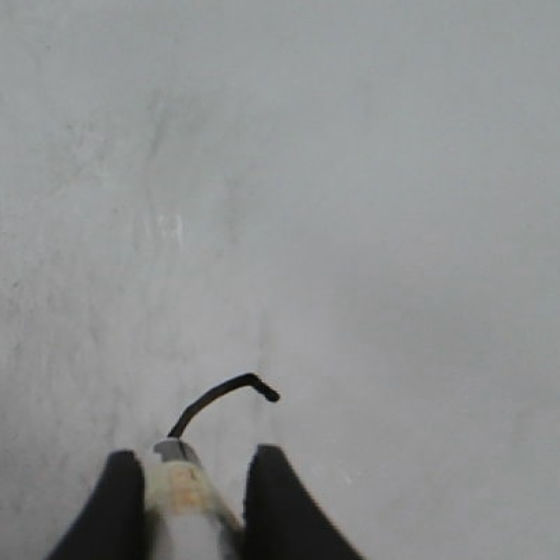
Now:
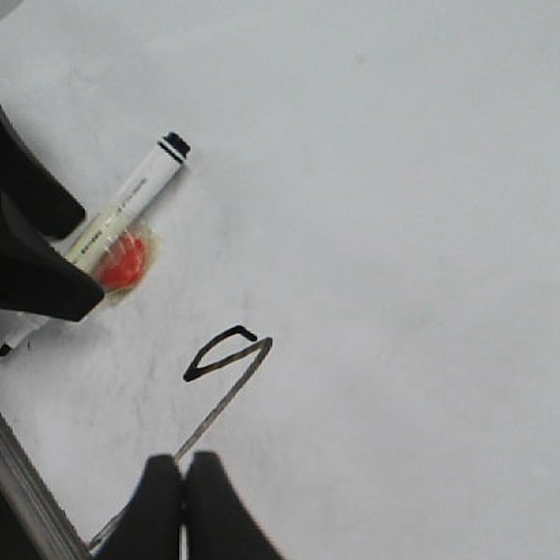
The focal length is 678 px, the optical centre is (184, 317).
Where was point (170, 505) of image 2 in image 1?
on the gripper
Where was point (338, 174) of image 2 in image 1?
[421, 138]
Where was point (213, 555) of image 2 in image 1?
on the gripper
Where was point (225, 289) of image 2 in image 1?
[230, 315]
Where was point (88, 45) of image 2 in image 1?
out of view
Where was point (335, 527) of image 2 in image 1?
out of view
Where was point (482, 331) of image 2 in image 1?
out of view
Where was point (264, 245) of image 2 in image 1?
[295, 248]
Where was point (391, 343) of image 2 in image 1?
[508, 430]
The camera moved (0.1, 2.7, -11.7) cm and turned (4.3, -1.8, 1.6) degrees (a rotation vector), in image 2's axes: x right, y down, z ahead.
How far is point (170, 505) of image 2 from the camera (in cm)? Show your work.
Match in image 1: it moves with the camera, so can't triangulate
Depth ≈ 9.1 cm
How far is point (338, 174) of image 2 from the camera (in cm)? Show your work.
Match in image 1: (421, 138)
Lens distortion: small
With the camera's turn undone = (421, 138) rotated by (-4.3, 1.8, -1.6) degrees = (436, 183)
Disparity in x = 436 - 338 = 98 px
Pixels from centre = 436 - 184 = 252 px
Depth = (focal length * move right - pixels from centre * move ahead) / disparity = (678 * 0.1 - 252 * (-11.7)) / 98 = (67.8 - (-2948.4)) / 98 = 3016.2 / 98 = 30.8 cm
